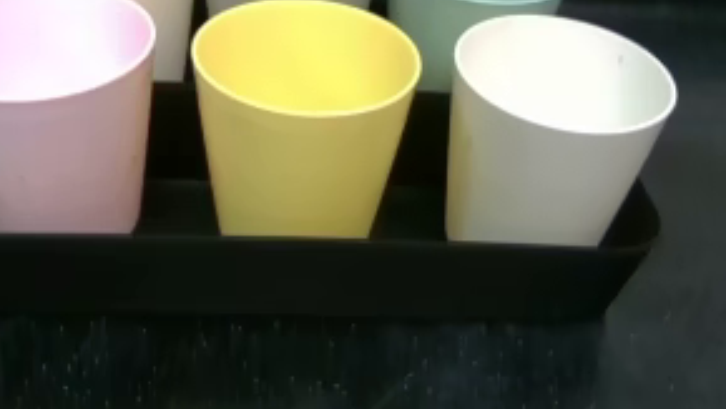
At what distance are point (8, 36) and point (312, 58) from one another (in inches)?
4.18

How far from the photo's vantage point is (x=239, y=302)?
0.283 metres

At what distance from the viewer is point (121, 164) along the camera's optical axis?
0.269m

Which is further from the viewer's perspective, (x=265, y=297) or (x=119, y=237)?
(x=265, y=297)

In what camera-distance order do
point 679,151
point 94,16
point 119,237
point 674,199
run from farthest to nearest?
1. point 679,151
2. point 674,199
3. point 94,16
4. point 119,237

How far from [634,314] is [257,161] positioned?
15.8 cm

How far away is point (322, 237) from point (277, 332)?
0.127ft

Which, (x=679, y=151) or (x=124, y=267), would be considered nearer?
(x=124, y=267)

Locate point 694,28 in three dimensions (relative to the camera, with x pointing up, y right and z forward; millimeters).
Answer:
(111, 208, 506)

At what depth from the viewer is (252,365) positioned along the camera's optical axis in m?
0.278

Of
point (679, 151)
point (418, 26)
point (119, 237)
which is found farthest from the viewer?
point (679, 151)

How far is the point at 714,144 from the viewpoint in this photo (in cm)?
41.1

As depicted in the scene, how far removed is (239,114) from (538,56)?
0.397 feet

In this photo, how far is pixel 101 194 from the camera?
0.268 metres

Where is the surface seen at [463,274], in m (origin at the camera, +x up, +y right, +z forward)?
(-0.023, 0.033, 0.279)

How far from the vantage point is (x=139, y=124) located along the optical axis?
27.0cm

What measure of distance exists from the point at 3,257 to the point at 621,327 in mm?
217

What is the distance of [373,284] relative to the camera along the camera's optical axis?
281mm

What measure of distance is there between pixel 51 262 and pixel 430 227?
0.486 ft

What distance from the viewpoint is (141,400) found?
26.3 centimetres

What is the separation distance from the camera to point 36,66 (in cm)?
28.2

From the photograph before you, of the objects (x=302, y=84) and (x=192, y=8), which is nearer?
(x=302, y=84)

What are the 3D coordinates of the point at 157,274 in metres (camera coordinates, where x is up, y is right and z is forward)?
(-0.022, -0.067, 0.269)
